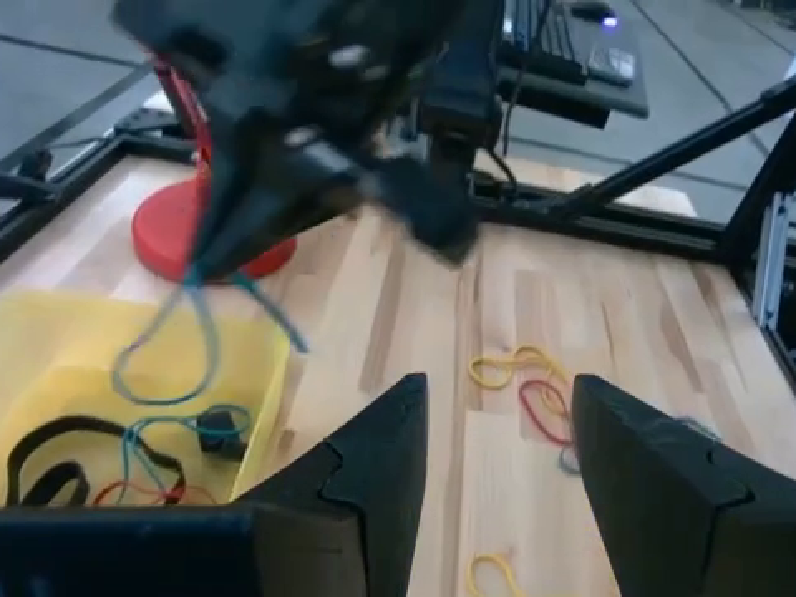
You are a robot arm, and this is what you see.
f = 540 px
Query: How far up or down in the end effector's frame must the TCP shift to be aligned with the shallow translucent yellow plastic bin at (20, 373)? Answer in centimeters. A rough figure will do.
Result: down by 11 centimeters
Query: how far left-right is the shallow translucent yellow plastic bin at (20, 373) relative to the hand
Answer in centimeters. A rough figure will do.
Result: left by 31 centimeters
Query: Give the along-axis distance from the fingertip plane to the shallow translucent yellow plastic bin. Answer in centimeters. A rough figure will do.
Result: 23 centimeters
